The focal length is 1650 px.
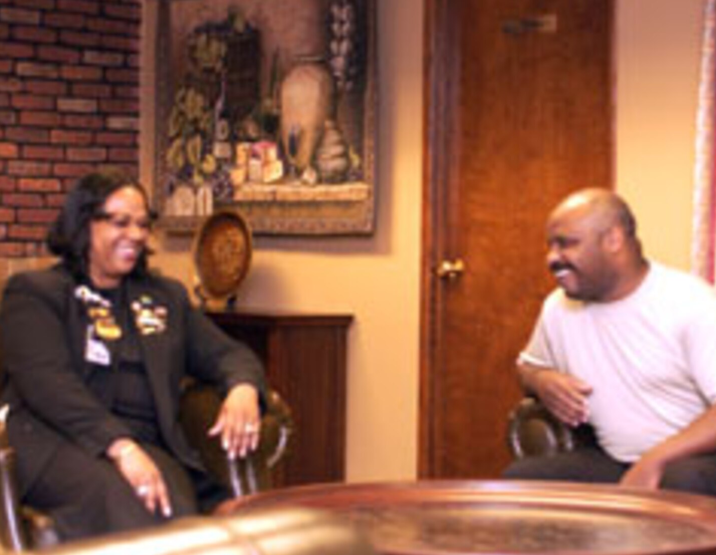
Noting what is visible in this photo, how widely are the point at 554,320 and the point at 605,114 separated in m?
1.72

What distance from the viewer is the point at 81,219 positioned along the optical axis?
12.6ft

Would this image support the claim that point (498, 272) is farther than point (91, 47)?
No

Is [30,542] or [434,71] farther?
[434,71]

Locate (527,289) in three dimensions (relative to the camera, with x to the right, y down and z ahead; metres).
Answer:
(0.59, 0.04, 5.75)

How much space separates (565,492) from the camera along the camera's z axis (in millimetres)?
3151

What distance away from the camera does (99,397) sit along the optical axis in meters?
3.75

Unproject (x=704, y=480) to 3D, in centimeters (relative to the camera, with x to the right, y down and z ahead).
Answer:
(73, 43, 348)

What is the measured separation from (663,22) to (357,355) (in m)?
1.76

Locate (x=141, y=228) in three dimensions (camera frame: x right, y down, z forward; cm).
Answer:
(-50, -12, 386)

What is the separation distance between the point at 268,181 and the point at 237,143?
0.24m

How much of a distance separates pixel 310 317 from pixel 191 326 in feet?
6.85

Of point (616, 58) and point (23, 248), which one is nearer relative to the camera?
point (616, 58)

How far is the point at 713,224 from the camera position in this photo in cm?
500

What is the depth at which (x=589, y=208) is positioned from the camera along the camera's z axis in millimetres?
3850

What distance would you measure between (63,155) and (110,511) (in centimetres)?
366

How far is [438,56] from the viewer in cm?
593

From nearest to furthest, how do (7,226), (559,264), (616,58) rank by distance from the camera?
(559,264) < (616,58) < (7,226)

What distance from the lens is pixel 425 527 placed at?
283cm

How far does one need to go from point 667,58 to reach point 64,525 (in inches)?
106

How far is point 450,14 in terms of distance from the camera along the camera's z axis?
5950 mm

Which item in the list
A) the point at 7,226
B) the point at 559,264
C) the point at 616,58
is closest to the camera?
the point at 559,264

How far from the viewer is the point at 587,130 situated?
5567 mm
